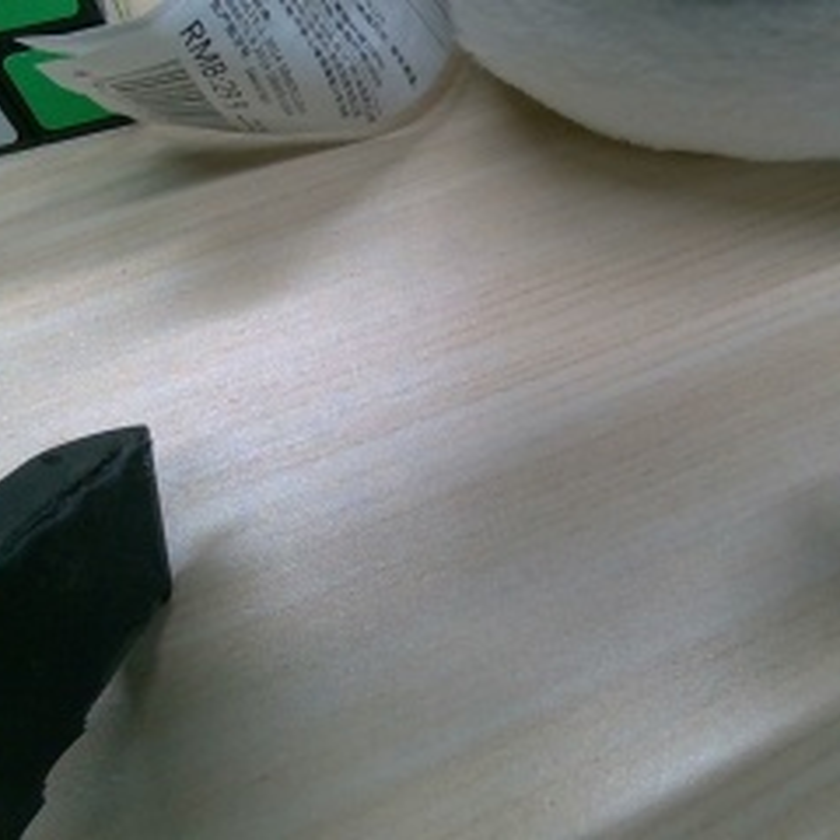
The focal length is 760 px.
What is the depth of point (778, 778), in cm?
8.7
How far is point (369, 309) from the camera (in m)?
0.12
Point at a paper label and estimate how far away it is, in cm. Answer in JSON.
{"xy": [302, 68], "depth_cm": 11.1}
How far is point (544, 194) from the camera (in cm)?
12.7
